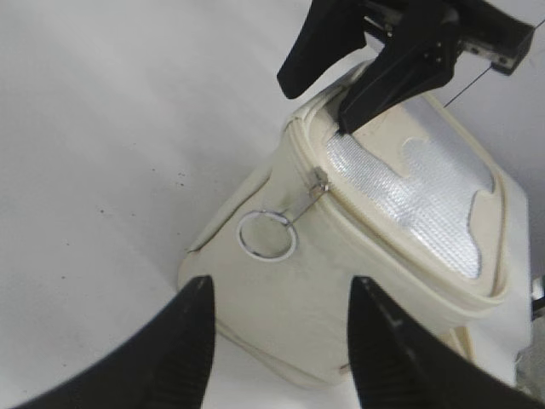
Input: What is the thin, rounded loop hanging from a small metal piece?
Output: A zipper pull
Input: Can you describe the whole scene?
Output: A cream-coloured bag with a shiny silvery lining lies on a plain pale surface. Black gripper fingers hold its upper edge, and two more dark, blurry fingers reach in from the bottom of the view. A thin ring-shaped pull hangs on the side of the bag.
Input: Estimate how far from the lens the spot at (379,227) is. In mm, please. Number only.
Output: 187
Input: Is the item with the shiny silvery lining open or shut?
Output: Open
